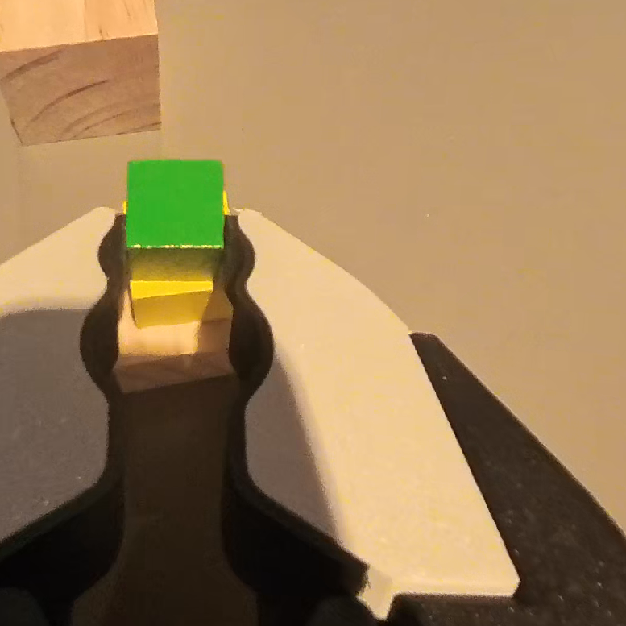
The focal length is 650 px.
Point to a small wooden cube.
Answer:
(171, 363)

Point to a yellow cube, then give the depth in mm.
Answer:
(167, 300), 147 mm

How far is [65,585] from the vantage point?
0.07 m

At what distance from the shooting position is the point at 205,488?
19.3 centimetres

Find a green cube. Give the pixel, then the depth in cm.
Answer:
(175, 205), 12.7 cm

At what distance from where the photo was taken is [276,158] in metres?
0.23

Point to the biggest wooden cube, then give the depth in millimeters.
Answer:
[70, 3], 174 millimeters

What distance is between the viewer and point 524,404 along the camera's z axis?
0.22 meters

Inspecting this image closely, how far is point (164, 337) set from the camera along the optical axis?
16.4 centimetres

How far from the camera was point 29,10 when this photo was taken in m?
0.17

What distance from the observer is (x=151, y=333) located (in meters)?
0.16

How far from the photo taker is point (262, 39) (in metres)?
0.24
